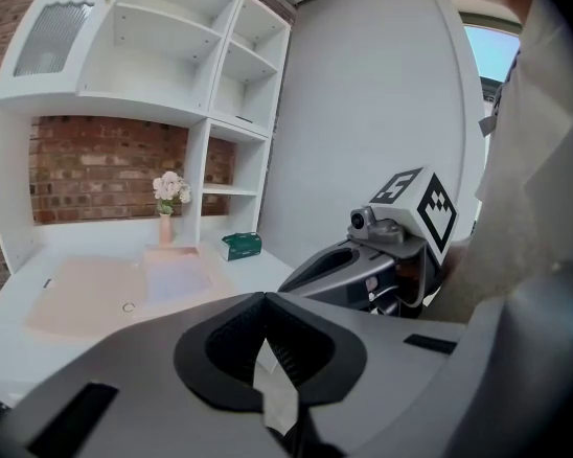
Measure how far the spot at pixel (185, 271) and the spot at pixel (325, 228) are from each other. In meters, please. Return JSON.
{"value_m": 0.757}
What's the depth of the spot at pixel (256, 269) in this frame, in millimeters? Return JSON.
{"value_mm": 578}
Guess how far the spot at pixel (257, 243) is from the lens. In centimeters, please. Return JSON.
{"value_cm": 64.8}
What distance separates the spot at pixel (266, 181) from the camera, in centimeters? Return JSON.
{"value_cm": 116.3}
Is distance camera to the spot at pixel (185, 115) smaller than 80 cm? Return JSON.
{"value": true}
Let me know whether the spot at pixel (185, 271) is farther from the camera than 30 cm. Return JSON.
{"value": true}
